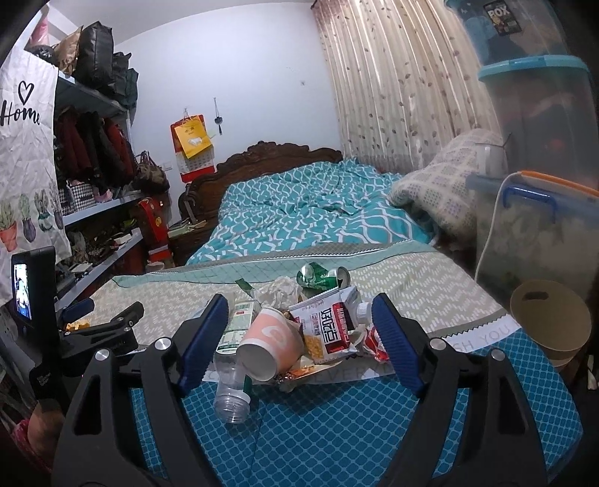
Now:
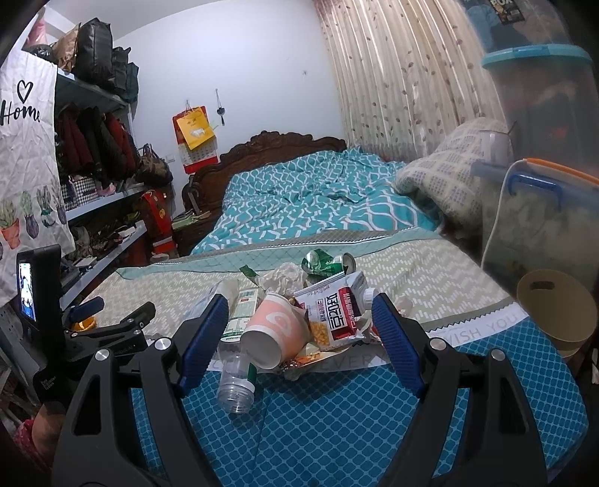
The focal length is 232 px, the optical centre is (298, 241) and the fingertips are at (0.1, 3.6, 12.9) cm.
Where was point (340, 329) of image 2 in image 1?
[334, 343]
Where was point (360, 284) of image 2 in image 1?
[354, 299]
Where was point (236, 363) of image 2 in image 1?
[232, 374]
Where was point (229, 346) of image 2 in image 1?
[225, 358]
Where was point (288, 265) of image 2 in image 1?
[283, 279]
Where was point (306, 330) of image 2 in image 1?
[300, 343]
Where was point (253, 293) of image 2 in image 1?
[249, 306]
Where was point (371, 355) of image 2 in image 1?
[365, 367]
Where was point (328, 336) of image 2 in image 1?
[322, 349]
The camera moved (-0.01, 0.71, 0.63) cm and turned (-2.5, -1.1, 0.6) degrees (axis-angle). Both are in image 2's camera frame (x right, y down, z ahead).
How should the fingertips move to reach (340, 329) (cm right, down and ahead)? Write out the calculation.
Same point in image 1: (334, 343)
Lens distortion: small
Corrected for the turn = (334, 343) rotated by (2.5, 1.1, -0.6) degrees = (339, 331)
Shift in y = 331 - 329 = 2 px, too small to triangulate
Depth ≈ 24.4 cm
Right of the camera ≈ 4.7 cm
Down from the camera ≈ 10.0 cm
From the fingertips = (right, down, depth) - fingertips = (4.7, 10.0, 24.4) - (0.1, 3.6, 12.9) = (4.6, 6.4, 11.5) cm
Between the fingers? no
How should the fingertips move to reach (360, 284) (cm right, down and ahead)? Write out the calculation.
Same point in image 1: (354, 299)
Lens distortion: small
Corrected for the turn = (354, 299) rotated by (2.5, 1.1, -0.6) degrees = (359, 288)
Shift in y = 288 - 284 = 4 px, too small to triangulate
Depth ≈ 27.9 cm
Right of the camera ≈ 7.7 cm
Down from the camera ≈ 5.5 cm
From the fingertips = (right, down, depth) - fingertips = (7.7, 5.5, 27.9) - (0.1, 3.6, 12.9) = (7.6, 1.9, 15.0) cm
Between the fingers? no
